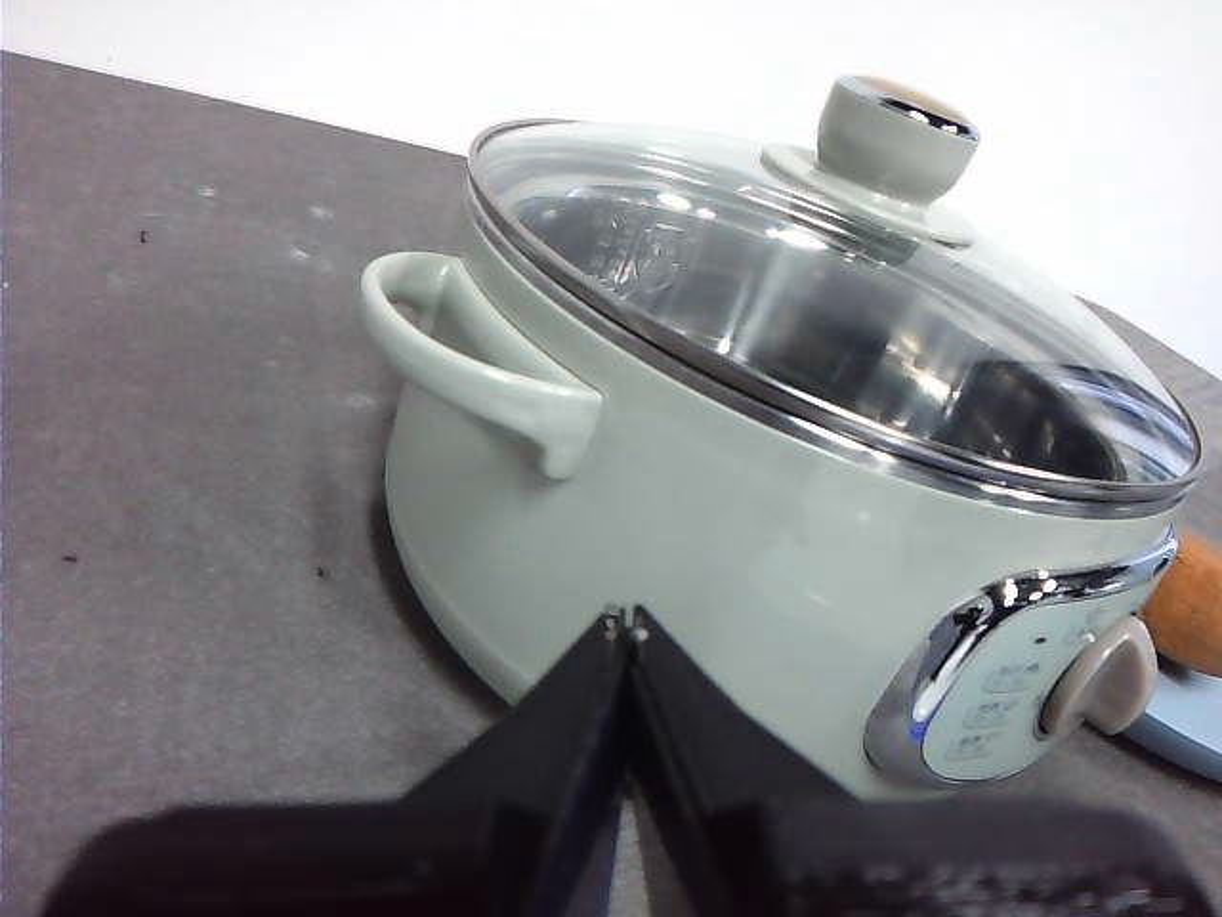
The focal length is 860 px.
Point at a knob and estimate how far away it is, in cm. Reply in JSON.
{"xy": [1104, 688], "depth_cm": 22.9}
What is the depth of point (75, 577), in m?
0.255
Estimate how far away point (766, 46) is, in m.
0.794
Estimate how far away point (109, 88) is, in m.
0.602
